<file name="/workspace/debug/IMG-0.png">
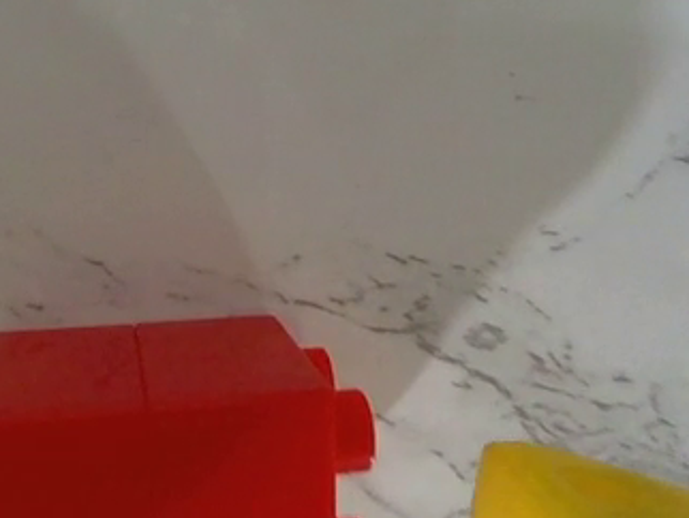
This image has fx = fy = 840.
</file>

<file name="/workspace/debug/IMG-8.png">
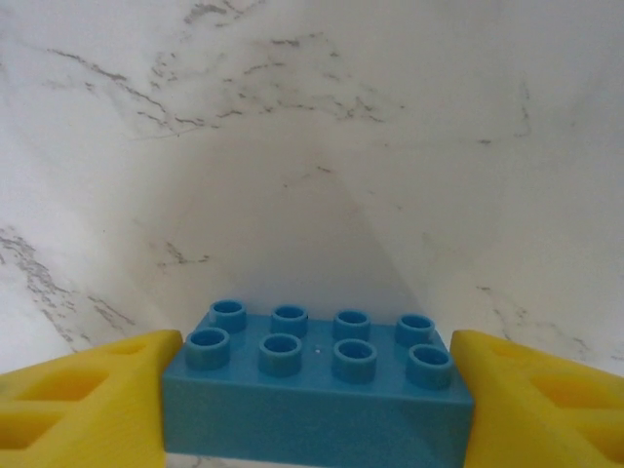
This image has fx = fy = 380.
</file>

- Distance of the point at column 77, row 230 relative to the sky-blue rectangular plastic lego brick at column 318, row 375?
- A string stretched from the sky-blue rectangular plastic lego brick at column 318, row 375 to the point at column 77, row 230 would measure 8 centimeters.
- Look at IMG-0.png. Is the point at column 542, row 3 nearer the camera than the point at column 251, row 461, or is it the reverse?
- Looking at the point at column 542, row 3 and the point at column 251, row 461, what sits nearer the lens is the point at column 251, row 461.
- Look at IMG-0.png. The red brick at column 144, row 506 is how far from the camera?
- Seen from the camera, the red brick at column 144, row 506 lies at a depth of 8 centimeters.
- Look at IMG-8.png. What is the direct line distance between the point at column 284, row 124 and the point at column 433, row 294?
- The straight-line distance between the point at column 284, row 124 and the point at column 433, row 294 is 6 centimeters.
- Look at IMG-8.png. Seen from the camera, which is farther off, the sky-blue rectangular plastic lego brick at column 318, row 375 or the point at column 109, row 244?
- Between the sky-blue rectangular plastic lego brick at column 318, row 375 and the point at column 109, row 244, the greater distance from the camera belongs to the point at column 109, row 244.
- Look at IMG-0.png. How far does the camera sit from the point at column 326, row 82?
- From the lens, the point at column 326, row 82 is about 11 centimeters away.
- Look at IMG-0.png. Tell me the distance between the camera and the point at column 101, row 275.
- Looking through the camera, the point at column 101, row 275 is about 11 centimeters away.
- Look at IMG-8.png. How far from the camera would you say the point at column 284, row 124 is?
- By my estimate, the point at column 284, row 124 is 9 centimeters from the camera.
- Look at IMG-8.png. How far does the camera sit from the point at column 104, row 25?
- From where the picture was taken, the point at column 104, row 25 is about 9 centimeters away.
